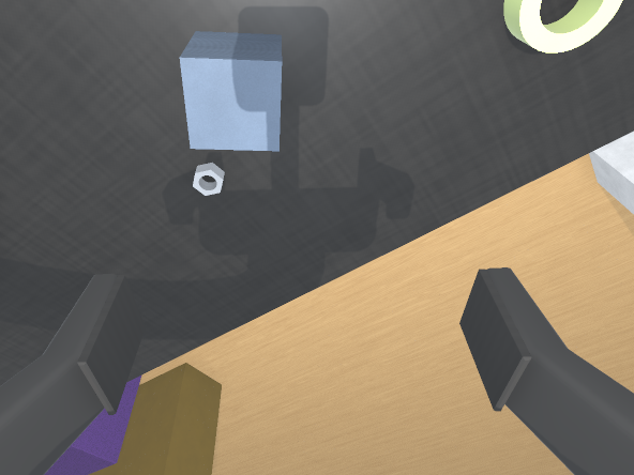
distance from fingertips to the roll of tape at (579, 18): 23.4 centimeters.
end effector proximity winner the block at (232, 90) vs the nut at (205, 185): The block.
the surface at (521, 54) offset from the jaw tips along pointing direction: 18.8 centimeters.
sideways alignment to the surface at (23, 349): 27.1 centimeters left.
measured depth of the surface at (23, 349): 40.9 centimeters.
